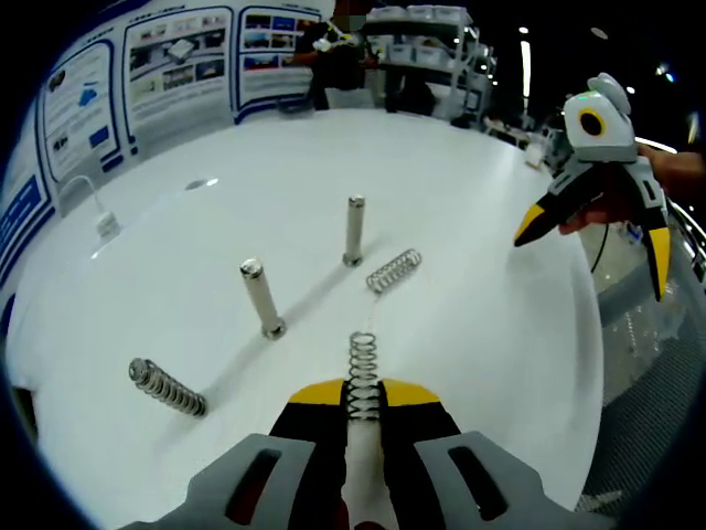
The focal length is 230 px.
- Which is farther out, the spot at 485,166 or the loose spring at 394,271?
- The spot at 485,166 sits farther back.
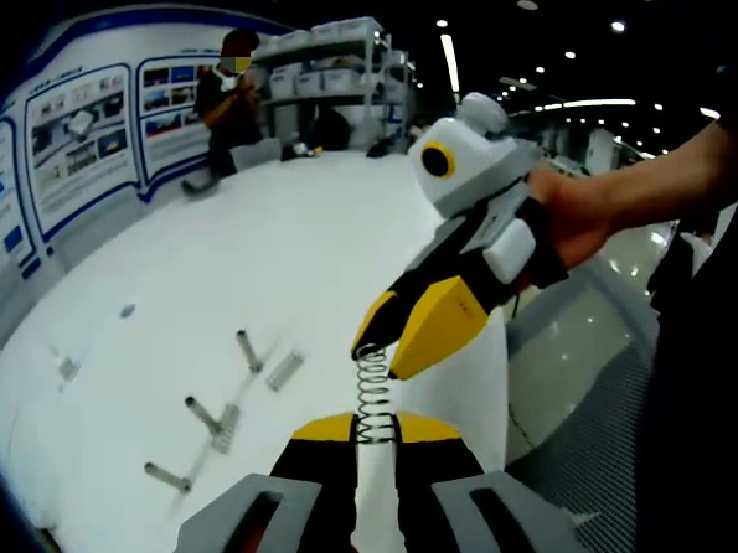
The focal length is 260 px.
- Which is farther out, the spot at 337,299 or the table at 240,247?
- The table at 240,247 sits farther back.
